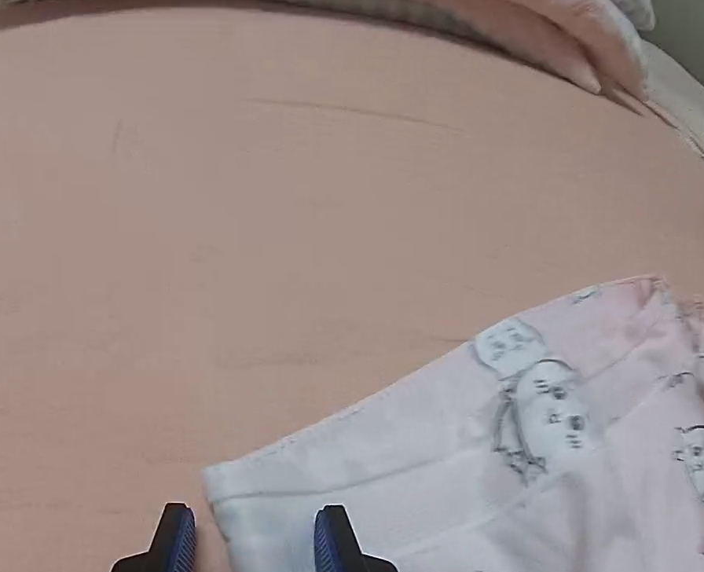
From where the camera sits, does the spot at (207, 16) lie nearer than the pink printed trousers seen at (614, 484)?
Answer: No.
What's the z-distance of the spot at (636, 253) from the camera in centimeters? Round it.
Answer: 29 centimeters.
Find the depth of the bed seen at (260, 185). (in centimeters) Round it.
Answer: 24 centimeters.
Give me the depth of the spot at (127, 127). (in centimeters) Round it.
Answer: 26 centimeters.
